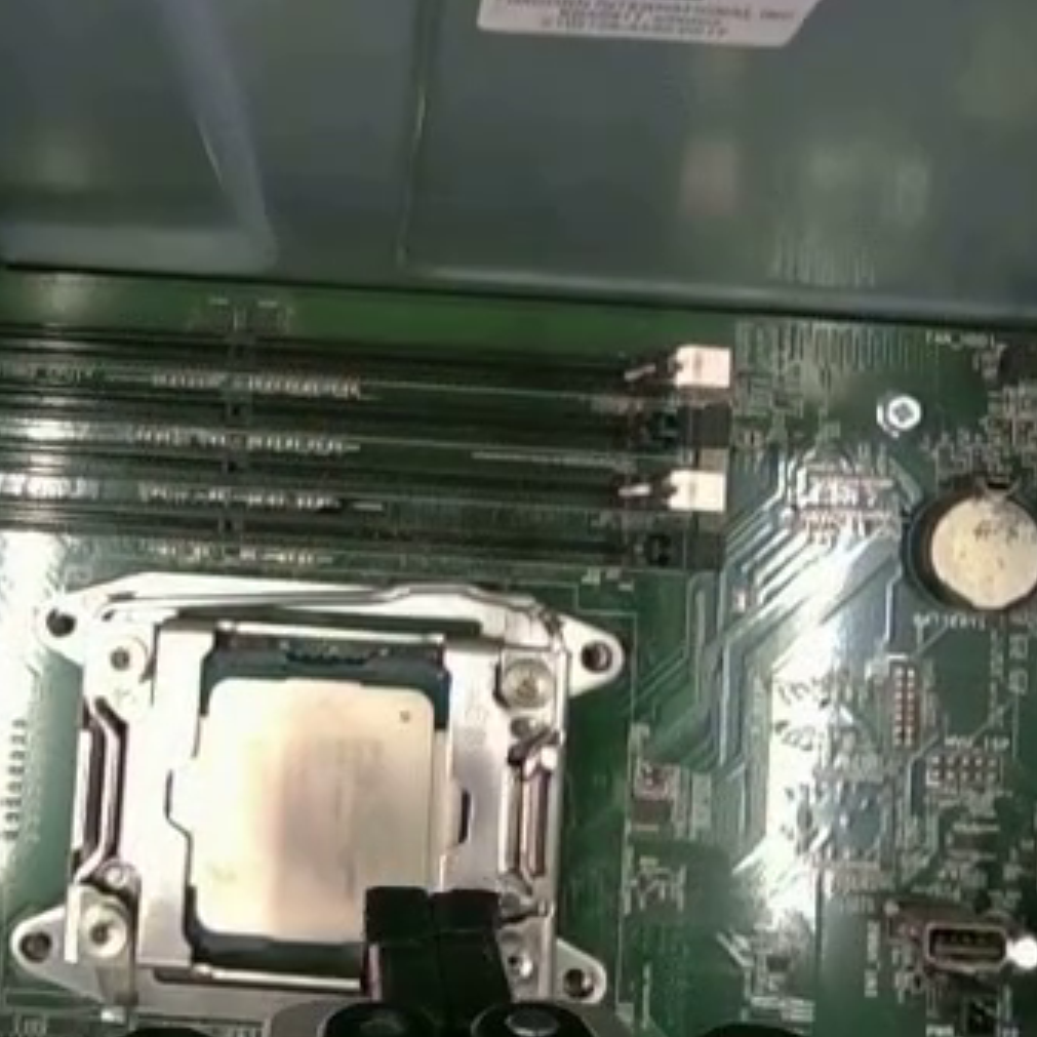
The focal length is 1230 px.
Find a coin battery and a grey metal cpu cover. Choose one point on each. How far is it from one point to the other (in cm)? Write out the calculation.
Coin battery: pixel (967, 543), depth ≈ 20.9 cm
Grey metal cpu cover: pixel (521, 650), depth ≈ 20.9 cm
Difference across the image ≈ 7.9 cm
Depth difference = 20.9 - 20.9 = 0.0 cm
Distance = √(difference across the image² + depth difference²) = √(7.9² + 0.0²) = 7.9 cm
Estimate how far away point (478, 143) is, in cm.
15.1
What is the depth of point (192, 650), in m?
0.208
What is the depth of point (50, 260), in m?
0.219
